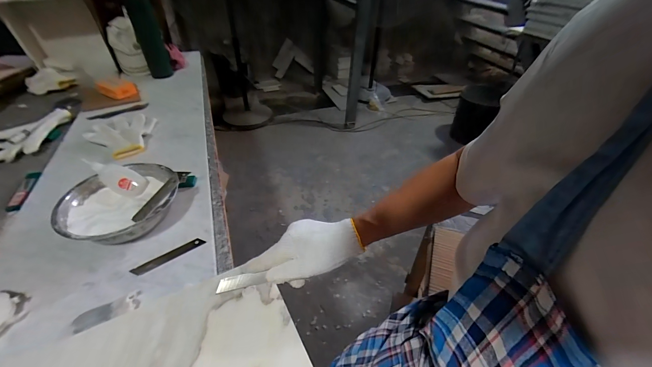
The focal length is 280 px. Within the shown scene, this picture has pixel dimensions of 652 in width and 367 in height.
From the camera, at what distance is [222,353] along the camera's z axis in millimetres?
308

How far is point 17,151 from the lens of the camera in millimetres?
591

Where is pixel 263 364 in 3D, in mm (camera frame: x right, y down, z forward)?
(-67, 197, 301)

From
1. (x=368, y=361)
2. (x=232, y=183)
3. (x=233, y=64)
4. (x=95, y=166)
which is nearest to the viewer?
(x=368, y=361)

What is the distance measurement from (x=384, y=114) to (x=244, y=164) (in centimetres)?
141.3

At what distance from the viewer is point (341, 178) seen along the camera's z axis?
71.53 inches

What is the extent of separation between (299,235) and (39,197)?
510 millimetres

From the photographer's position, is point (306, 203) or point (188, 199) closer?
point (188, 199)

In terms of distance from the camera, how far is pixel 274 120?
2.45m

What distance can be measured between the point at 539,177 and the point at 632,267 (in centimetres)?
7.5

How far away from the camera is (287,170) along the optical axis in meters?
1.88

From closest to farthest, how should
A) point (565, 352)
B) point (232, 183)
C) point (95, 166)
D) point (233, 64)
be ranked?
1. point (565, 352)
2. point (95, 166)
3. point (232, 183)
4. point (233, 64)

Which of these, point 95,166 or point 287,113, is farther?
point 287,113

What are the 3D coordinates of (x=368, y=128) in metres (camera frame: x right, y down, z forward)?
(0.368, -0.485, 2.422)

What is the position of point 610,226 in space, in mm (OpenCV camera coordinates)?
(137, 20, 133)

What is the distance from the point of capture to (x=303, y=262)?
1.145 feet

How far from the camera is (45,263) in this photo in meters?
0.40

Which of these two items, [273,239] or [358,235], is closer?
[358,235]

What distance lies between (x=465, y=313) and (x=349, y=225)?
0.19 meters

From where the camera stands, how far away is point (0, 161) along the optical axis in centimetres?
57.5

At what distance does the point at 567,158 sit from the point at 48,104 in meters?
1.14

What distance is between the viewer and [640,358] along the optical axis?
0.11m

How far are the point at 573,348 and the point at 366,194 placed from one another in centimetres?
159.9
